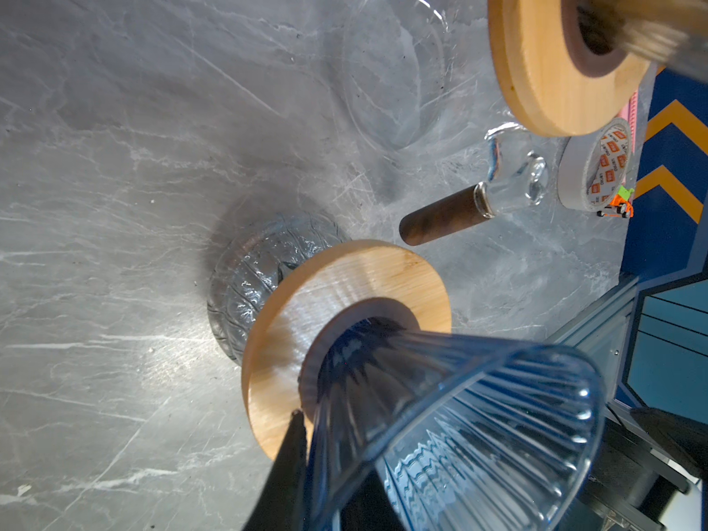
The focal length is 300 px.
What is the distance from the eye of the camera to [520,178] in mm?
149

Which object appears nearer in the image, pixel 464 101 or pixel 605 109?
pixel 605 109

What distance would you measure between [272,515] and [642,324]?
752 mm

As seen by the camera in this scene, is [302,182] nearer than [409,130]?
Yes

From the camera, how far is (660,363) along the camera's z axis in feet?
1.957

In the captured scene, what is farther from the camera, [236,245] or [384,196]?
[384,196]

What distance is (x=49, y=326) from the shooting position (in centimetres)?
14.8

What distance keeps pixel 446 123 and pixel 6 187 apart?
283 mm

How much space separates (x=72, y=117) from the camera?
0.430 feet

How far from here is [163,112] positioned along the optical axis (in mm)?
150

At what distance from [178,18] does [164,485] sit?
28.6 cm

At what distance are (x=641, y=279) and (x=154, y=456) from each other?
0.737 metres

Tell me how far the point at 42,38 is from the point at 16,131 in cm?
4.1

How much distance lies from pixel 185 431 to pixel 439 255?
25.3 cm

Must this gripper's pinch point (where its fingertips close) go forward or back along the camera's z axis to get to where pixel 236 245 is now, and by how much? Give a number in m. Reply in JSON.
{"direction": "forward", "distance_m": 0.090}

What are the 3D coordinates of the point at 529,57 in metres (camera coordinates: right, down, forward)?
(0.059, -0.066, 0.107)

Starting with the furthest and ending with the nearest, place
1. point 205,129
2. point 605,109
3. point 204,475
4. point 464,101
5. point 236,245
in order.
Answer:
point 464,101 → point 204,475 → point 236,245 → point 205,129 → point 605,109

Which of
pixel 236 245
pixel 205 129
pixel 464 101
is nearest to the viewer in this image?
pixel 205 129

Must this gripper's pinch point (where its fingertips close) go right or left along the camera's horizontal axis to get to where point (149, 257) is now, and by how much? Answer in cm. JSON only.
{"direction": "left", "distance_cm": 11.1}

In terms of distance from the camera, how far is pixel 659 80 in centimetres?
45.3

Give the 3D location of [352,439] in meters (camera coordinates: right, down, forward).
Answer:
(-0.001, 0.039, 0.072)

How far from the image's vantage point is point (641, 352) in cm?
61.4

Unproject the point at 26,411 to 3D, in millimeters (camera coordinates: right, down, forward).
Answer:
(-189, 79, 153)

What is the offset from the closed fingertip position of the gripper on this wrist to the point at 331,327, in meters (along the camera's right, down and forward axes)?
(0.002, -0.027, 0.018)

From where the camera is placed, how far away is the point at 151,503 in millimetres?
210

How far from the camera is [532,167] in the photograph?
14.7cm

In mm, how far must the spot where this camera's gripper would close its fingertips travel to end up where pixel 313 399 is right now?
22
